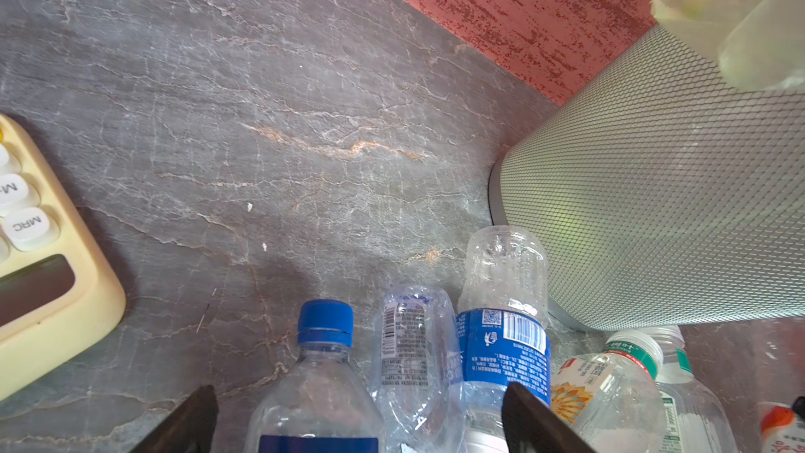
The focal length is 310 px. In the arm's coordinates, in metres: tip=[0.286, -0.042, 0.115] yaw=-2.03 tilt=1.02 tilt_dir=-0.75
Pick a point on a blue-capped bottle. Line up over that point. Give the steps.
Blue-capped bottle: pixel (318, 405)
Going straight down, the gripper lands at: (308, 404)
Gap right in the picture ≈ 0.004 m
Gap up in the picture ≈ 0.000 m
Picture right, in the arm's axes = (cos(yaw), sin(yaw)) = (cos(-2.03), sin(-2.03)) = (-0.443, -0.896)
Picture up, in the arm's axes = (-sin(yaw), cos(yaw)) = (0.896, -0.443)
Move = gap right * picture right + gap up * picture up = 0.004 * (-0.443, -0.896) + 0.000 * (0.896, -0.443) = (-0.002, -0.004) m
New position = tip + move = (0.286, -0.042) + (-0.002, -0.004) = (0.284, -0.046) m
Distance to move = sqrt((-0.002)^2 + (-0.004)^2) = 0.004 m
Lined up already (within 0.02 m)? 0.004 < 0.02, so yes
